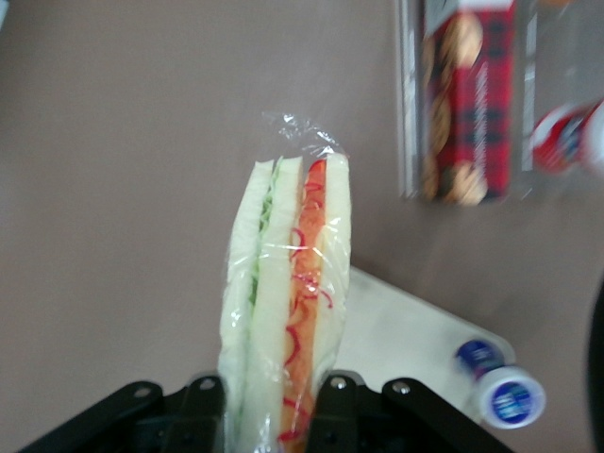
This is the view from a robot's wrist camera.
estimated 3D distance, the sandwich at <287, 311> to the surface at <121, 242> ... 354 millimeters.
